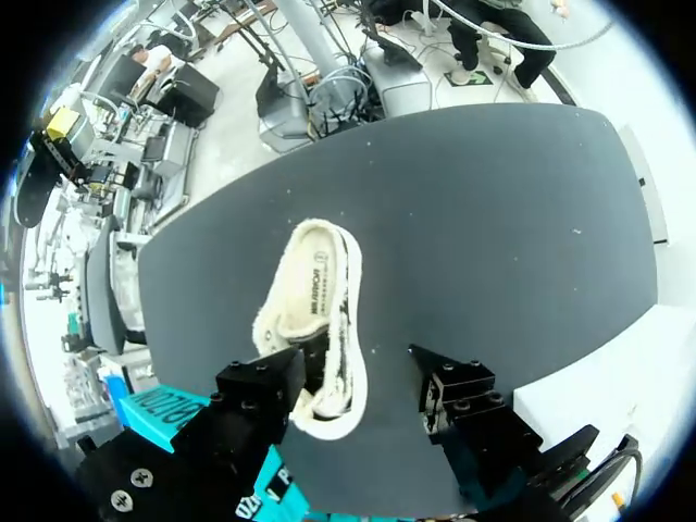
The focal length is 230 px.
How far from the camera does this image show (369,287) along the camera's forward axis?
264mm

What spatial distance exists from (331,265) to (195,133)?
215.0 centimetres

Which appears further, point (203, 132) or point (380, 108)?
point (203, 132)

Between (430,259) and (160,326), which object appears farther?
(160,326)

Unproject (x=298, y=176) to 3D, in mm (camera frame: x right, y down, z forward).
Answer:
(-77, -125, 294)

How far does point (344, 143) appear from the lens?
0.278m

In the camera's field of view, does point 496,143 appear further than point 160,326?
No

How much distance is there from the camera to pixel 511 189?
8.67 inches

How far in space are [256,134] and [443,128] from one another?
1413 mm

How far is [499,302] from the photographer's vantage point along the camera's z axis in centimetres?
22.3

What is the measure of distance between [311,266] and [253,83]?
197.9 cm

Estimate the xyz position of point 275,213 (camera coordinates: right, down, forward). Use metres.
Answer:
(-0.109, -0.075, 0.301)

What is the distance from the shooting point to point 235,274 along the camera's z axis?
0.317m

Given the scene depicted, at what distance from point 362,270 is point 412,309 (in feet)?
0.239

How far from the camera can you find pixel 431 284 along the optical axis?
245 millimetres

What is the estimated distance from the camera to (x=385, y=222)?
26.1cm

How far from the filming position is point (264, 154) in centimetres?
118.6
